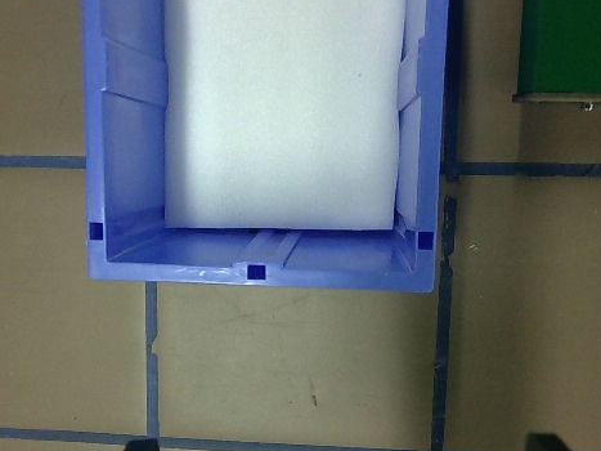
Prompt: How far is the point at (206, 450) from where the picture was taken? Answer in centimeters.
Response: ~51.0 cm

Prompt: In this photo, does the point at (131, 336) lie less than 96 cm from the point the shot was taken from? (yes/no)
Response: yes

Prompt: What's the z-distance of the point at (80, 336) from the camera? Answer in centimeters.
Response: ~50.7 cm

